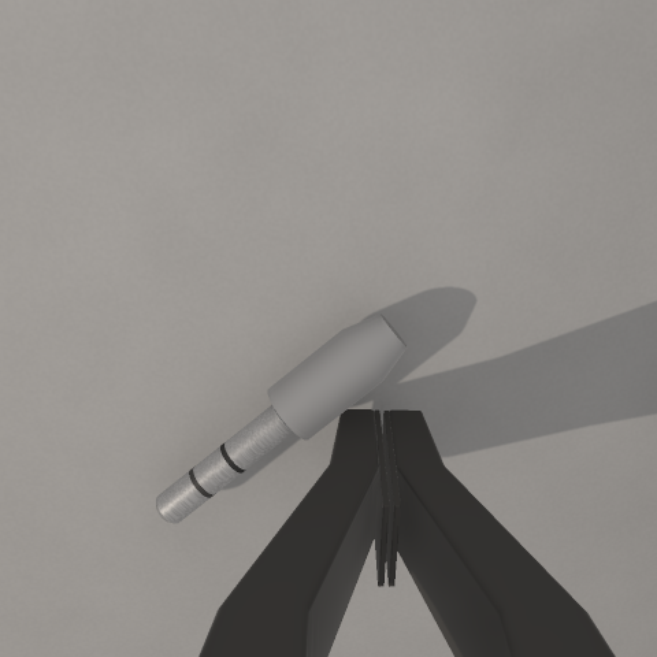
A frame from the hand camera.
what's the in-plane offset to the spot at (648, 311) from the tool tip's line
Use centimetres.
5 centimeters to the right, 2 centimeters up.
The plug or the spot at (407, 186) — which is the hand nearer to?
The plug.
As seen by the hand camera, should the hand move up or down to line up on the spot at (548, 17)?
Up.
Check whether the spot at (548, 17) lies right of the TCP. Yes or no?
Yes.
